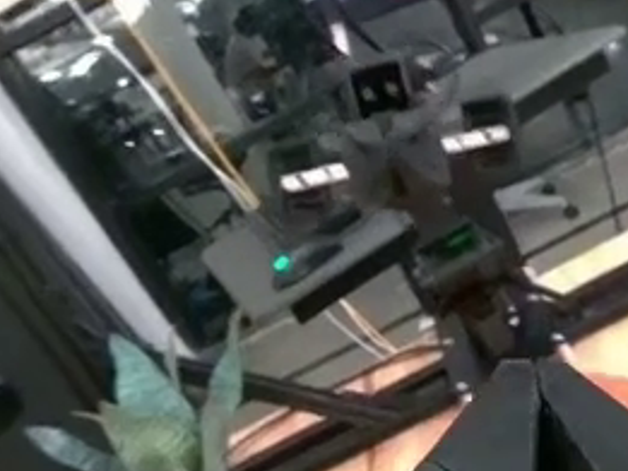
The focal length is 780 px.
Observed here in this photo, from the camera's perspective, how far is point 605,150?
3.709 m

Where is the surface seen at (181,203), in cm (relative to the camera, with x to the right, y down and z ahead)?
(-62.5, -15.8, 406.8)

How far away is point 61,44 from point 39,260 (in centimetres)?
328.4

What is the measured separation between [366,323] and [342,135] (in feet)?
8.582

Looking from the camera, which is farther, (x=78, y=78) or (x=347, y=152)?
(x=78, y=78)

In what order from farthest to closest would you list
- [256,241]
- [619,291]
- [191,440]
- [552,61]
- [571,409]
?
[256,241] → [552,61] → [619,291] → [191,440] → [571,409]

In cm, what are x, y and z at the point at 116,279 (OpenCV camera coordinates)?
(-88.6, 21.0, 386.8)

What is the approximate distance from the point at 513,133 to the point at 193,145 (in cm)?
346.2

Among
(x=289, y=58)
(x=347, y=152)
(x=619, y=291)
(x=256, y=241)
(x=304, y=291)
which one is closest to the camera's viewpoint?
(x=347, y=152)

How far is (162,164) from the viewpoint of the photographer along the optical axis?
4.004m

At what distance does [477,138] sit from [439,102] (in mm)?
40

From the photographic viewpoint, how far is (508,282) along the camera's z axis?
77.7cm

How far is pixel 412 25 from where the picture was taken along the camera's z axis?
1.414 metres

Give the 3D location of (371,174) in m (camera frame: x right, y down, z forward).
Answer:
(0.044, -0.044, 0.568)

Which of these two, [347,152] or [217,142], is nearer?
[347,152]

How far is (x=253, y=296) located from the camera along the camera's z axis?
1271 mm

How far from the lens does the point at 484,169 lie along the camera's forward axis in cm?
59.4

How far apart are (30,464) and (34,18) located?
1.939 m

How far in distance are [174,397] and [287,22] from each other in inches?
129.30

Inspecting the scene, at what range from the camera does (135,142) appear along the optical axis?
3.972 m

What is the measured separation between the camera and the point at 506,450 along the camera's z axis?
7.3 centimetres

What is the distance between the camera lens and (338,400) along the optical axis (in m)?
0.791
